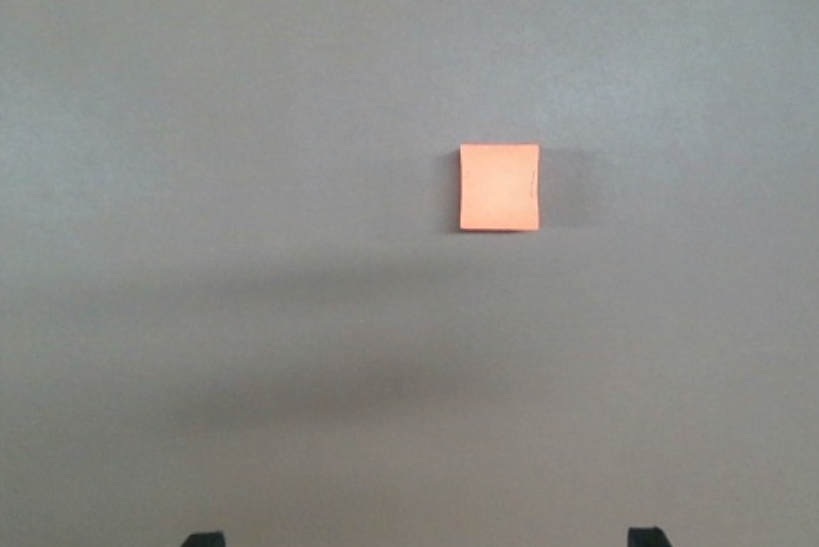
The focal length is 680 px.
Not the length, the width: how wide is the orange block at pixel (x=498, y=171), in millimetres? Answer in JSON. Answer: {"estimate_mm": 59}
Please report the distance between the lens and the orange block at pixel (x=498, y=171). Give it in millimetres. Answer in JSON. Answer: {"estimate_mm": 526}
